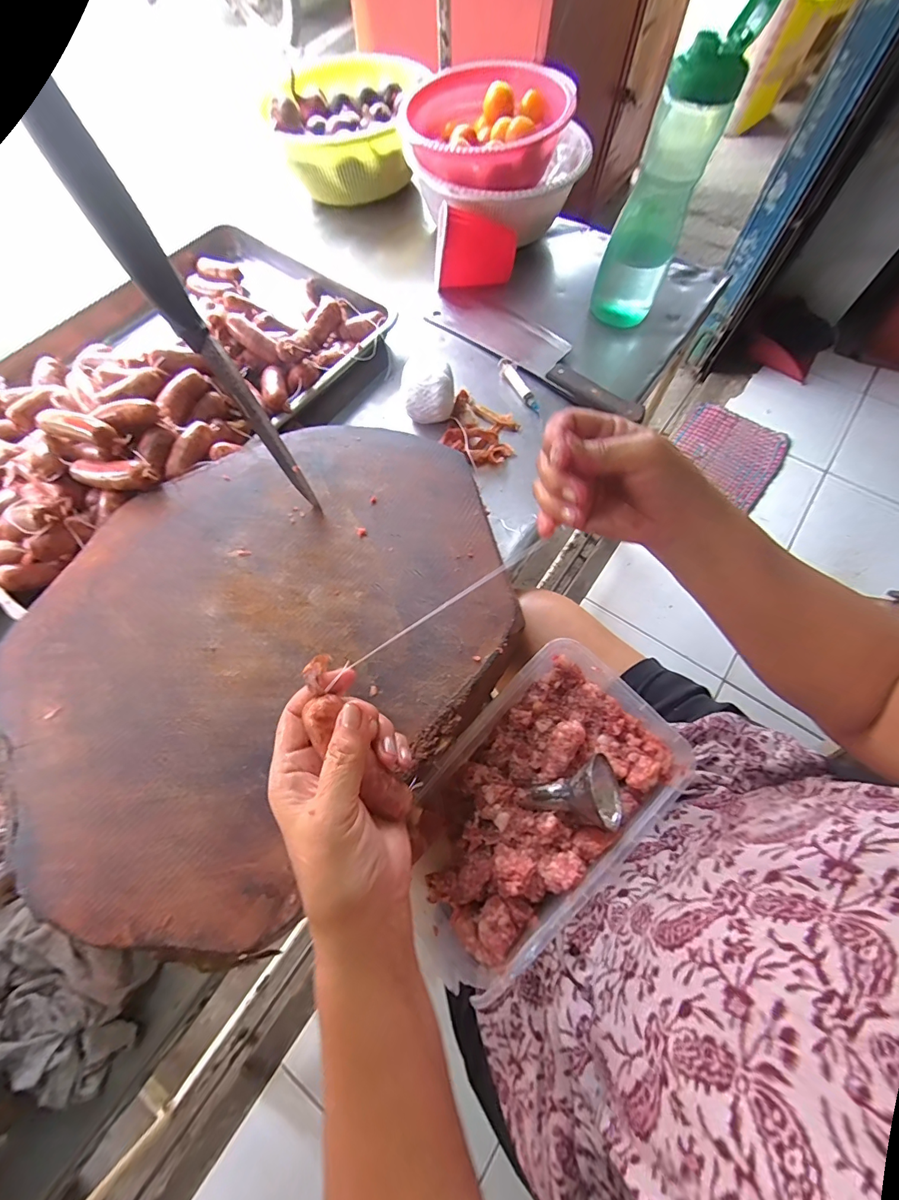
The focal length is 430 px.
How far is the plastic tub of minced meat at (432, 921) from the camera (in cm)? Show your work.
Edges: (645, 700), (422, 967)
Actual size ≈ 30.1 cm
Apparent size = sqrt((645 - 422)^2 + (967 - 700)^2) = 348 px
Distance = focal length * actual size / apparent size = 430 * 30.1 / 348 = 37.2 cm
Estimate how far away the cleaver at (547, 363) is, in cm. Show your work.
Edges: (436, 297), (643, 412)
Actual size ≈ 32.8 cm
Apparent size = sqrt((643 - 436)^2 + (412 - 297)^2) = 237 px
Distance = focal length * actual size / apparent size = 430 * 32.8 / 237 = 59.5 cm
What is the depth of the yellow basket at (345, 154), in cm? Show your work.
Edges: (279, 79), (425, 79)
Actual size ≈ 24.4 cm
Apparent size = 425 - 279 = 146 px
Distance = focal length * actual size / apparent size = 430 * 24.4 / 146 = 71.9 cm
